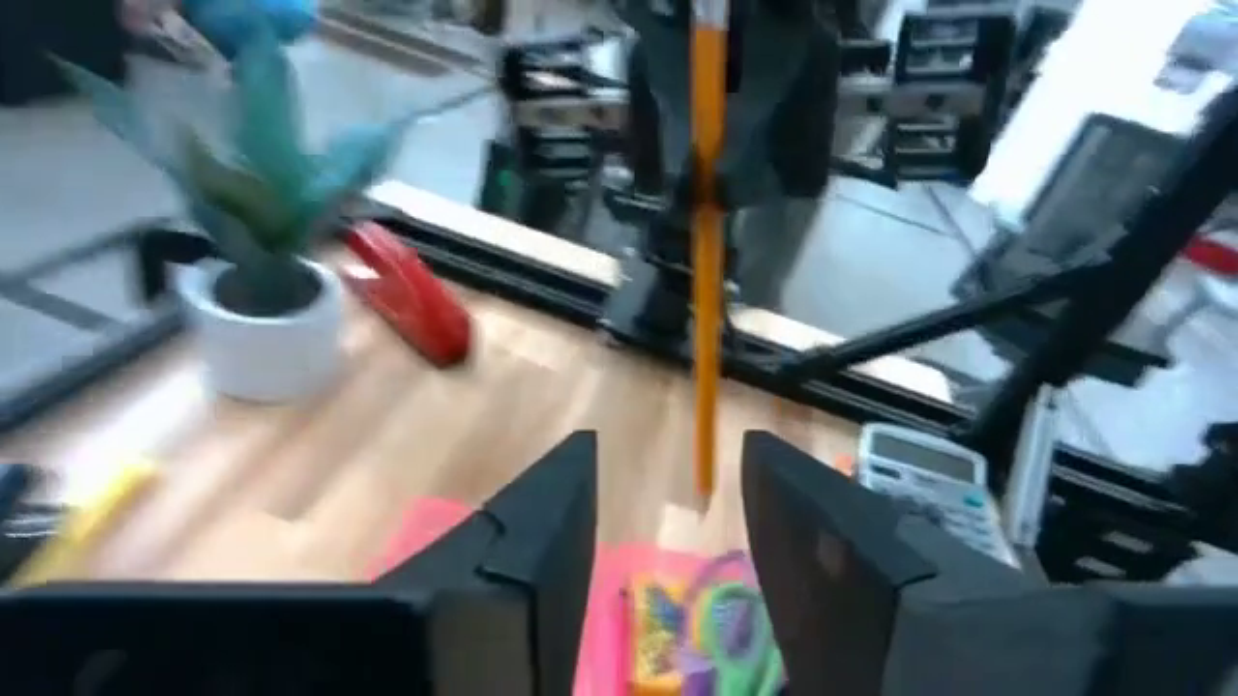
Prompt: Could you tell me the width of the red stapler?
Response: 6.1 centimetres

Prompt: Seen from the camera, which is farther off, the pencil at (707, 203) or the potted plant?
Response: the potted plant

